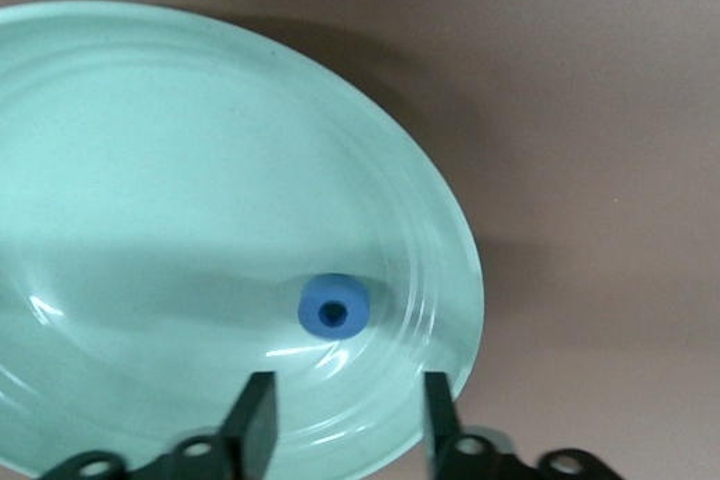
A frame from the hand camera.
How far left/right, up/down and in/out from the fingertips is the green plate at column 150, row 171? Answer in mm. Answer in a sentence.
Answer: I'd say 60mm to the left, 70mm up and 5mm forward.
